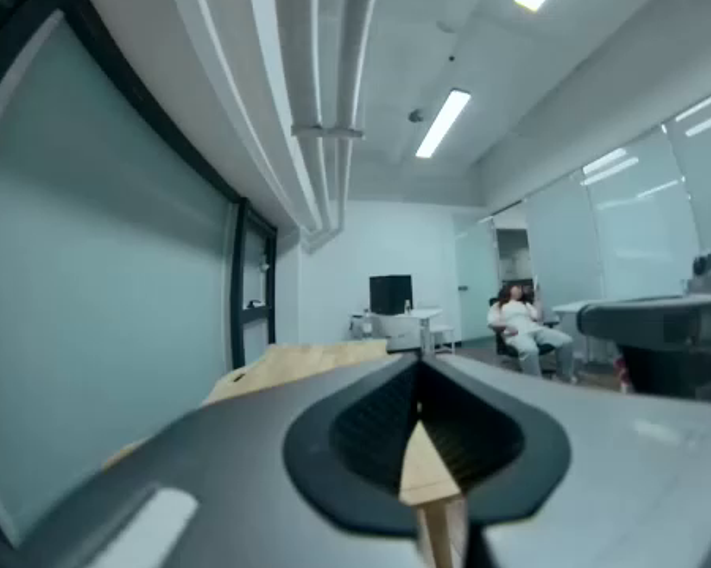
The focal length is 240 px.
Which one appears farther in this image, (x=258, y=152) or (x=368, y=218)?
(x=368, y=218)

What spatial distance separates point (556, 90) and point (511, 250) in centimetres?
287.1

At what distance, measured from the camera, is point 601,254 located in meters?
1.83

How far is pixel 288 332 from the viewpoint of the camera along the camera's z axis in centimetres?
271.9

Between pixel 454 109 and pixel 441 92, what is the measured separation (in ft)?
2.22

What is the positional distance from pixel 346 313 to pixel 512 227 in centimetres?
320.4

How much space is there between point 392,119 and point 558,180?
253.7 cm

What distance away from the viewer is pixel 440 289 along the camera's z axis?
390.3 centimetres

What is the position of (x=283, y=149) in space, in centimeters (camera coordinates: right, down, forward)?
(-52.2, -88.4, 146.6)

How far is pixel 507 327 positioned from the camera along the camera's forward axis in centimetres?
208.6

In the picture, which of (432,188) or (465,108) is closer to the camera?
(465,108)

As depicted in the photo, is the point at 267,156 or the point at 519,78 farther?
the point at 519,78

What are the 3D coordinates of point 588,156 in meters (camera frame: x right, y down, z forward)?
(2.764, -1.468, 1.722)

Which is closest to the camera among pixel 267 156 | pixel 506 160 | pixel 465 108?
pixel 267 156

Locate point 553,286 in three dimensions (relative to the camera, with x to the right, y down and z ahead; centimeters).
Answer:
(271.2, 13.8, 260.7)

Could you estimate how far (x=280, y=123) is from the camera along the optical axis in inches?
47.32

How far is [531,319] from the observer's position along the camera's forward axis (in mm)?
2147

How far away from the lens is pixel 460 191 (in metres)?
4.03

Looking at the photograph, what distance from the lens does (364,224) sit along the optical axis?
152.95 inches

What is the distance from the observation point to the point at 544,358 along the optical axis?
7.780 ft

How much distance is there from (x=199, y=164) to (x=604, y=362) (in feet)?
13.39

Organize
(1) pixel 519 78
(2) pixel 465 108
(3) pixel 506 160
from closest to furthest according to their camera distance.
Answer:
(1) pixel 519 78 < (2) pixel 465 108 < (3) pixel 506 160

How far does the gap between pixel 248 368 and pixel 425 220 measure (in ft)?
11.93
